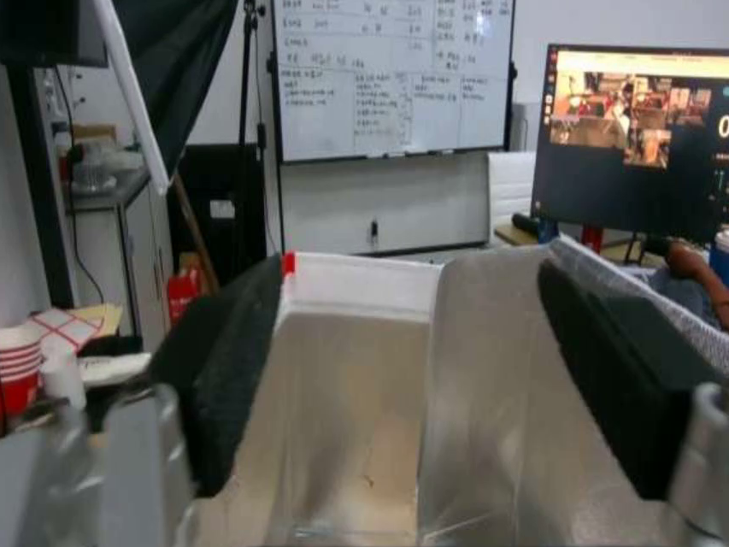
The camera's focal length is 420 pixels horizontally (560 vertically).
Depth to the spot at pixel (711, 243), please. 40.2 inches.
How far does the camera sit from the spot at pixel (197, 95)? 42.5 inches.
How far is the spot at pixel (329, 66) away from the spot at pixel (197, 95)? 52.8 inches.
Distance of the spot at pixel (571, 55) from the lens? 42.2 inches.
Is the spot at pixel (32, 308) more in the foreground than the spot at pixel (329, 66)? Yes.
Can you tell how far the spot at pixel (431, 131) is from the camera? 98.6 inches.
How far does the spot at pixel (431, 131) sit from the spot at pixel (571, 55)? 57.2 inches.
